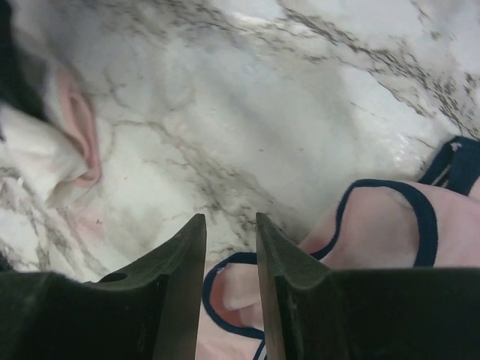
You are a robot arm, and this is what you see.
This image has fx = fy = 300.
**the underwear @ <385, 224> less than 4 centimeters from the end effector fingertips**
no

